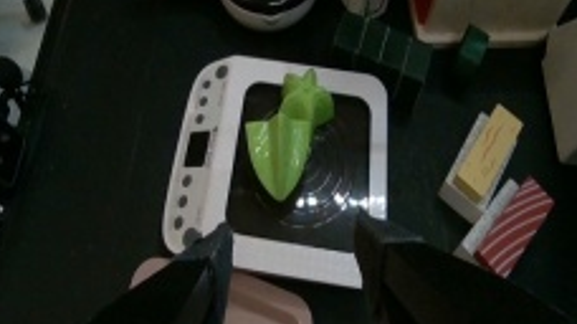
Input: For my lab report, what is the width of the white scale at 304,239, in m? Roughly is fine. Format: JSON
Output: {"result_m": 0.18}
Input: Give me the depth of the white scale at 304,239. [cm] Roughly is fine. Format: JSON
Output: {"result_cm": 32}
